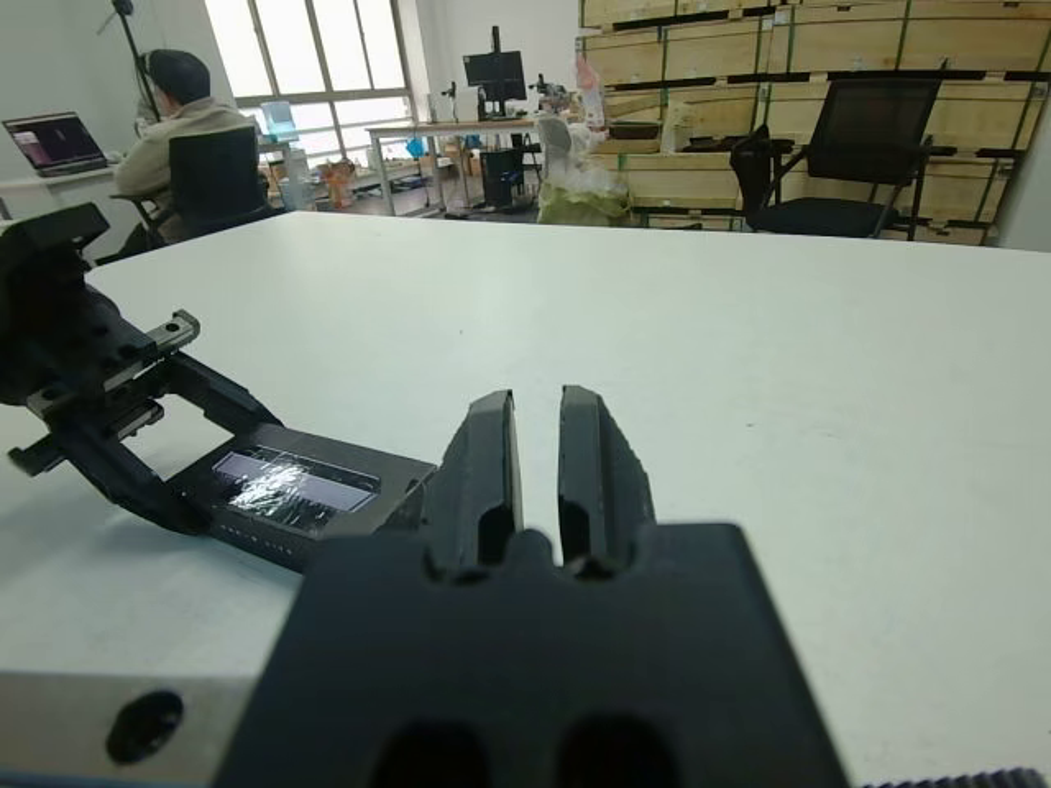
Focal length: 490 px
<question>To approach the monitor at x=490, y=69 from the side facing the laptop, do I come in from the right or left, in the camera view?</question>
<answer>left</answer>
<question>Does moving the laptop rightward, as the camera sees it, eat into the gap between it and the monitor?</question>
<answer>yes</answer>
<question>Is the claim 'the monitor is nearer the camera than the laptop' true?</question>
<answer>no</answer>
